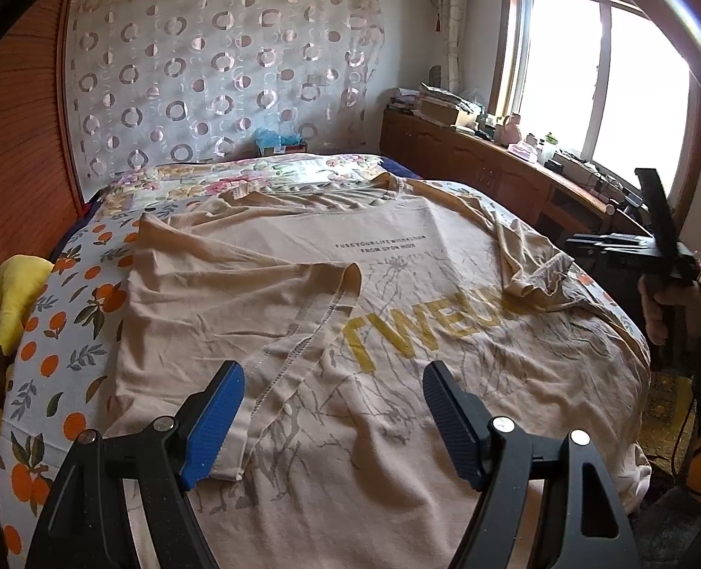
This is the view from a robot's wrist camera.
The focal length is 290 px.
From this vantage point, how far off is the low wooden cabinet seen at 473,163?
1.46m
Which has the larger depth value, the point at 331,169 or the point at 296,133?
the point at 296,133
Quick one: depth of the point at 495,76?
1.44m
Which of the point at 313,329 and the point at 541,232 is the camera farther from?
the point at 541,232
